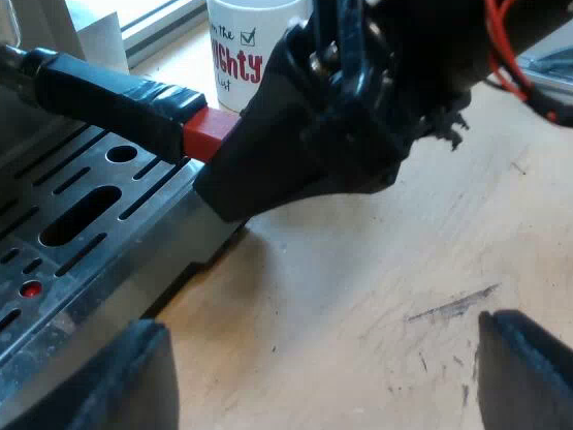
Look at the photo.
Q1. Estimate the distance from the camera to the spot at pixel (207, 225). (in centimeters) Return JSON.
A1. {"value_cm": 38.3}

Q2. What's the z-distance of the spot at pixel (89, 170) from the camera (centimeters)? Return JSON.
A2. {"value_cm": 39.3}

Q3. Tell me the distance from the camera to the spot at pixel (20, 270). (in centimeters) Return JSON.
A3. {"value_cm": 32.9}

